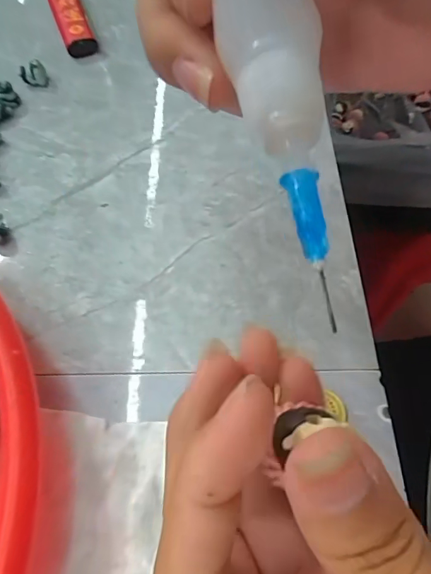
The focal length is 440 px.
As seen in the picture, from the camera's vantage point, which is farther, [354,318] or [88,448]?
[354,318]

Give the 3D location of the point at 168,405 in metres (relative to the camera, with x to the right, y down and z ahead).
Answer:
(-0.017, 0.043, 0.160)

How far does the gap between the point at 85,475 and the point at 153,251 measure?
94 millimetres

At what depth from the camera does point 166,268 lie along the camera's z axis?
0.190 m

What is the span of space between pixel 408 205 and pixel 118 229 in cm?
34.6

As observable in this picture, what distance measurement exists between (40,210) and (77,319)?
6.2 centimetres

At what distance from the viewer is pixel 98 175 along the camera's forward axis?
217mm

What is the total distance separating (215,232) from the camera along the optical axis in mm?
197

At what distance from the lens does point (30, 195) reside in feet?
0.691

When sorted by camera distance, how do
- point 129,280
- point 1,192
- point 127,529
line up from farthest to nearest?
point 1,192 > point 129,280 > point 127,529

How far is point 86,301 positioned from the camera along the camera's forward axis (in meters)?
0.181

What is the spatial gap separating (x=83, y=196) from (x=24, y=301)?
5.9 cm

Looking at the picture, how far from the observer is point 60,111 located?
240 mm

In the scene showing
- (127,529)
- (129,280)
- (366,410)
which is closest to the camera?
(127,529)

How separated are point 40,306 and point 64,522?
3.25 inches

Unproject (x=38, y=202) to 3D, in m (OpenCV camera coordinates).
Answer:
(-0.085, -0.040, 0.209)

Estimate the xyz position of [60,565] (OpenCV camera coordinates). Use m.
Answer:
(-0.048, 0.086, 0.133)

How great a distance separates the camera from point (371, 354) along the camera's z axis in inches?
6.68

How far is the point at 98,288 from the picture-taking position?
0.184 meters

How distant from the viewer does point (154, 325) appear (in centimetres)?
17.6

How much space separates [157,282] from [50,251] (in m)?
0.051

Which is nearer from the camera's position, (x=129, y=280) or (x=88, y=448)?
(x=88, y=448)

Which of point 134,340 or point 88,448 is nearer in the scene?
point 88,448
